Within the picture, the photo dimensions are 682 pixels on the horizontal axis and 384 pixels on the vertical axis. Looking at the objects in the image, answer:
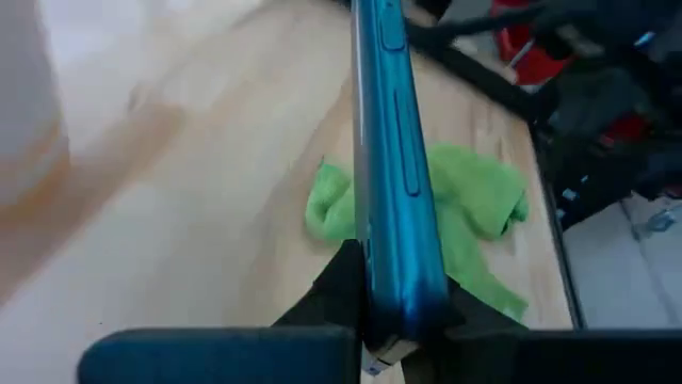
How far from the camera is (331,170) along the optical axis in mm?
293

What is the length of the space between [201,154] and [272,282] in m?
0.111

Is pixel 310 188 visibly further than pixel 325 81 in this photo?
No

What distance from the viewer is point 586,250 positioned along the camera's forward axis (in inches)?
74.30

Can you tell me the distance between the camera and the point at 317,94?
366 mm

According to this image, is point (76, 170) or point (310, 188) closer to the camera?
point (76, 170)

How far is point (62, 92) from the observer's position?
0.237 meters

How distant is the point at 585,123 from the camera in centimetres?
23.4

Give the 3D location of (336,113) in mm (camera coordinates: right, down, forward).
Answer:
(-8, -86, 361)

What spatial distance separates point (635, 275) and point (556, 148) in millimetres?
2333

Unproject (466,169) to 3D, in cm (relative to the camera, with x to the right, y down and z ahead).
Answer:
(12.8, -2.8, 36.1)

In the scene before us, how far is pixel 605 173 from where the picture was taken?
9.65 inches

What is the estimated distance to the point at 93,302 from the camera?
17.4 centimetres

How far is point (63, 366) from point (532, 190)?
0.479m

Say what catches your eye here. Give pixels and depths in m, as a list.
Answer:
- cloth (475,203): 0.350 m

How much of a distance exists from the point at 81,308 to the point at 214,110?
176mm

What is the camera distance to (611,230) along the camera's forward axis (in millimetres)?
2159

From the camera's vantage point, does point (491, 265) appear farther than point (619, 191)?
Yes
